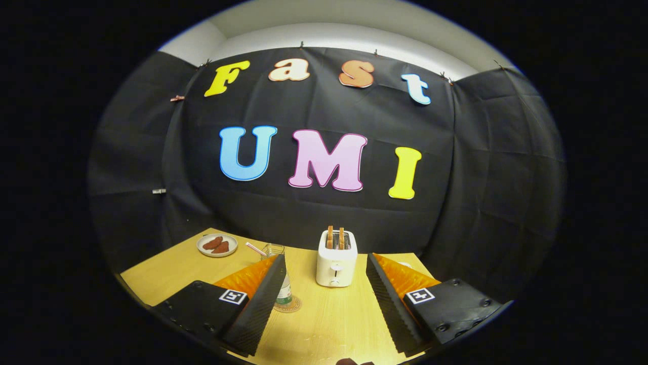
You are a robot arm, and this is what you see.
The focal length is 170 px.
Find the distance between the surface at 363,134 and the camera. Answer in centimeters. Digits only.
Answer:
77.8
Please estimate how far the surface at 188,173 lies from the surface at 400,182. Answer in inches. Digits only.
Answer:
50.3
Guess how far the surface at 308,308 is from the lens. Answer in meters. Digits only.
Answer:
0.346
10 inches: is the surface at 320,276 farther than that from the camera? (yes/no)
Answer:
Yes.
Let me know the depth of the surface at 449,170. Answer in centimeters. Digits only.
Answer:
81.9
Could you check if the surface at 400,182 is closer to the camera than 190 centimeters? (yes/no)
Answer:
Yes.
